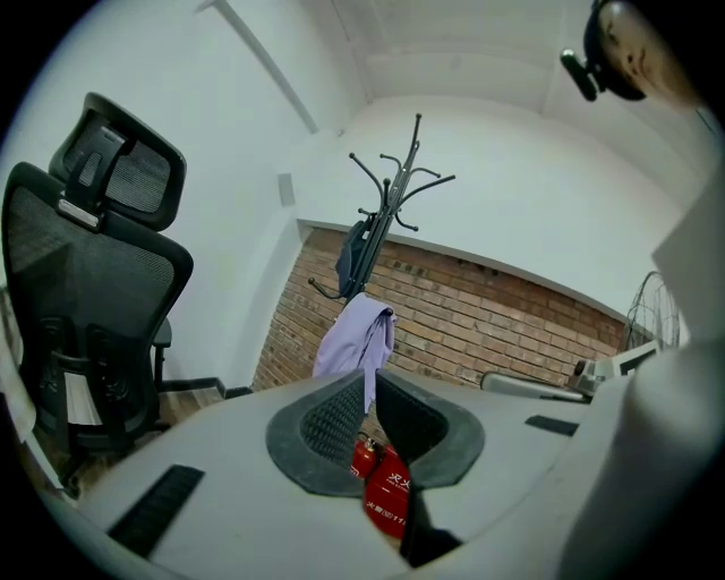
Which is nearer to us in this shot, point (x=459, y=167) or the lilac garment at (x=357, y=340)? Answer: The lilac garment at (x=357, y=340)
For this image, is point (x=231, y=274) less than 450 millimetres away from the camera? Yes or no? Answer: No
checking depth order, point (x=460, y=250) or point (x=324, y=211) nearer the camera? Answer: Point (x=460, y=250)
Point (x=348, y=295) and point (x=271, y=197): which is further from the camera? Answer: Point (x=271, y=197)
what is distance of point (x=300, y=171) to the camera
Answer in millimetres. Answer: 1002 millimetres
